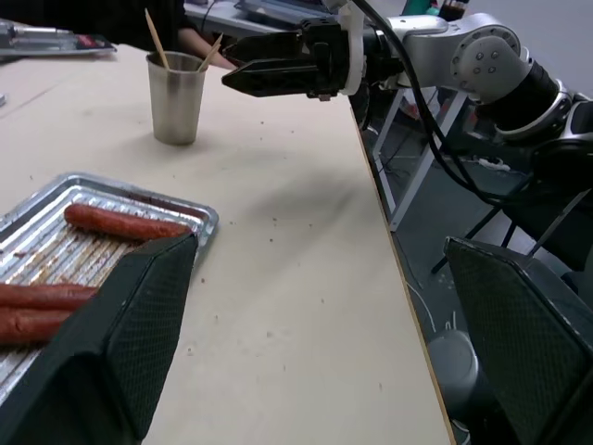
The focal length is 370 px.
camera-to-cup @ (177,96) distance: 392 mm
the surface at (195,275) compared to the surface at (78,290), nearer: the surface at (78,290)
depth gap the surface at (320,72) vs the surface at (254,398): 94 mm
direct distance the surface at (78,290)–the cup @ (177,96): 252 mm
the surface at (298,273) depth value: 287 mm
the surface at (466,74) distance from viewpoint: 309 mm
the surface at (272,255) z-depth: 297 mm
